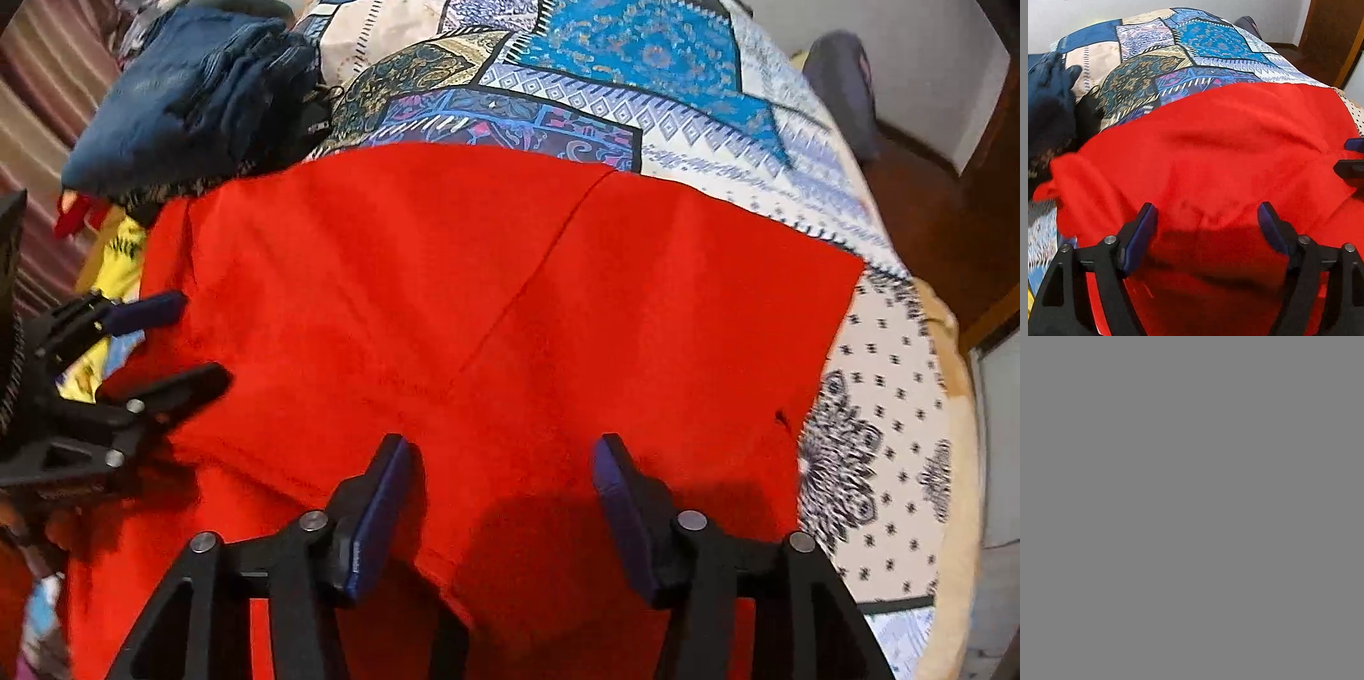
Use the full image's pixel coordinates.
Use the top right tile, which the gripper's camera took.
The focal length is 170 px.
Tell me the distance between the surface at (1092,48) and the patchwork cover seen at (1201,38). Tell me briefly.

My estimate is 31.4 centimetres.

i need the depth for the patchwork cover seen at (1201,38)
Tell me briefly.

35.7 centimetres or so.

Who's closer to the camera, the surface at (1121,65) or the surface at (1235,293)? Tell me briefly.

The nearer one is the surface at (1235,293).

